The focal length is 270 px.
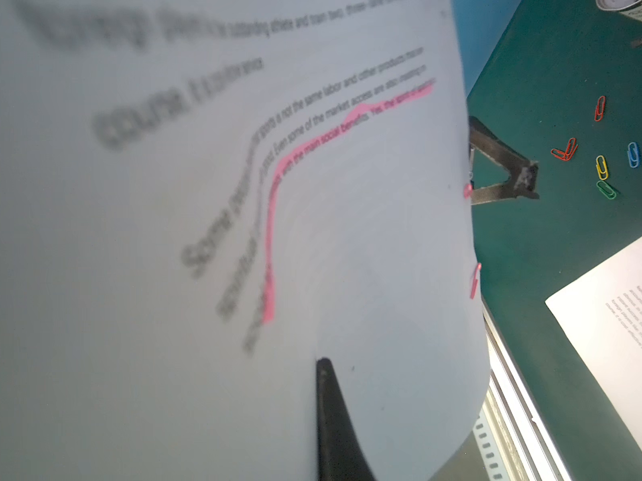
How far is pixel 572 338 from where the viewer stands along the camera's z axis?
34.2cm

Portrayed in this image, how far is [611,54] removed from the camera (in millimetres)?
329

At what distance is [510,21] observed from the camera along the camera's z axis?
48.7cm

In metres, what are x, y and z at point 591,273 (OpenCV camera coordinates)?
(0.313, 0.035, 0.329)

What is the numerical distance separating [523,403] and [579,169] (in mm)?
299

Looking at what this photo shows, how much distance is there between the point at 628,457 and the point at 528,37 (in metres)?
0.54

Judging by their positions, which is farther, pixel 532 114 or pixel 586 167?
pixel 532 114

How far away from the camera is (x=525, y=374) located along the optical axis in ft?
1.30

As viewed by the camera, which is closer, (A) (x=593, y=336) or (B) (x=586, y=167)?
(A) (x=593, y=336)

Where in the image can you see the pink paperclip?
[466, 191]

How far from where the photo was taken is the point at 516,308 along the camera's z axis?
0.42 m

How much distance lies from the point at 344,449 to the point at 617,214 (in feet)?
1.35

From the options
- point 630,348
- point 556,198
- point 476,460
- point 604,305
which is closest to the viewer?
point 630,348

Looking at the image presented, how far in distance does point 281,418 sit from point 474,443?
51.8cm

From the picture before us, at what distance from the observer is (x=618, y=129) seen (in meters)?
0.32

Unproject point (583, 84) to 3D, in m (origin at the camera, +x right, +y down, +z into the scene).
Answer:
(0.344, -0.190, 0.357)

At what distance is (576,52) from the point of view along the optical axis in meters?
0.37

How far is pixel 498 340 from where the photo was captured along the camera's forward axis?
440 mm
